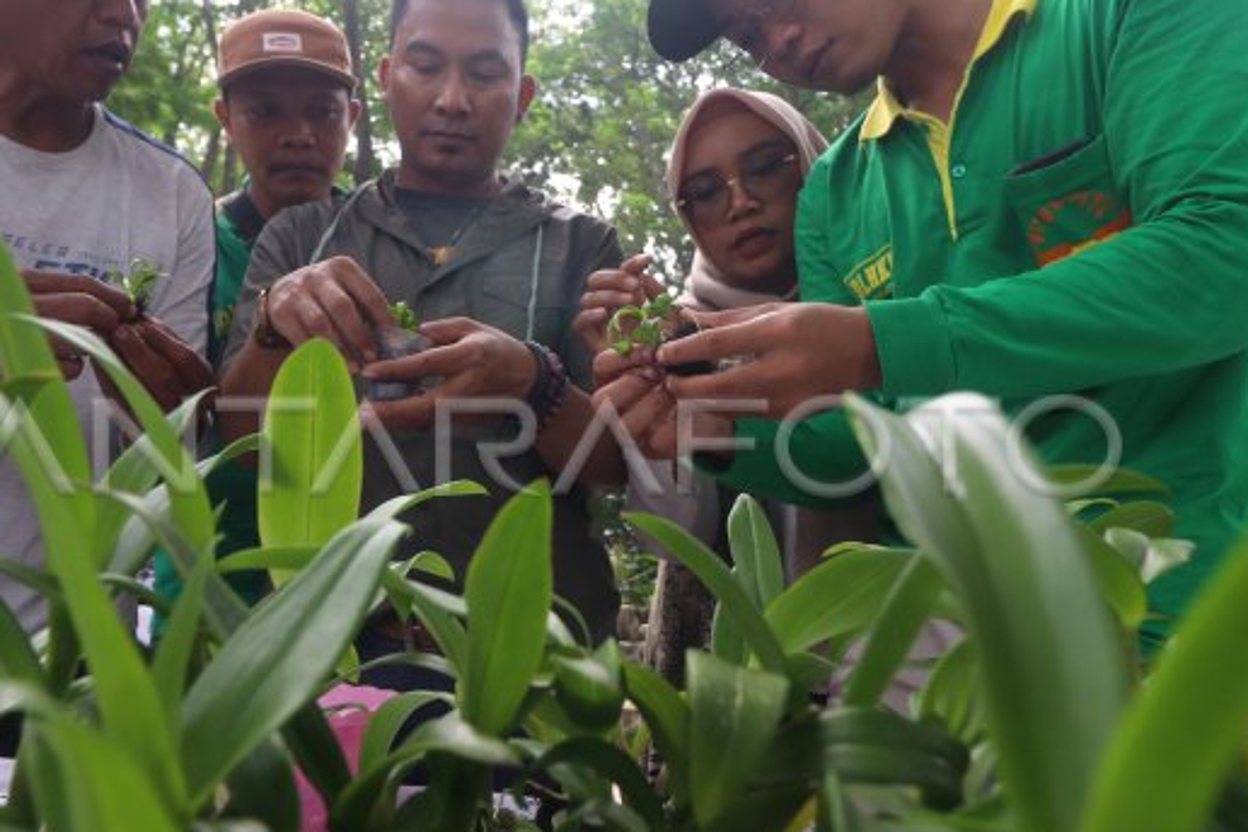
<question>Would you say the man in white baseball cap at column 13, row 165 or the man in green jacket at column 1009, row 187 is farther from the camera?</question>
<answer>The man in white baseball cap</answer>
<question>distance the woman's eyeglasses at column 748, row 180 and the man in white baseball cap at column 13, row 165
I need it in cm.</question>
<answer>79 cm</answer>
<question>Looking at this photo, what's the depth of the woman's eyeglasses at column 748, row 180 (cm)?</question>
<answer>155 cm</answer>
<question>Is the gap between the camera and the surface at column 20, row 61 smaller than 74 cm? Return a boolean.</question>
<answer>False</answer>
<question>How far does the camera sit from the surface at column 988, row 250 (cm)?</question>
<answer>115 cm</answer>
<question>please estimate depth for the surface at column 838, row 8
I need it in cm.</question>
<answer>126 cm</answer>
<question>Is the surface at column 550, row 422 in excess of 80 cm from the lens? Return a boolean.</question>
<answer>True</answer>
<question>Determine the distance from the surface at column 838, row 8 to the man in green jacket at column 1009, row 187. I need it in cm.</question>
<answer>27 cm</answer>
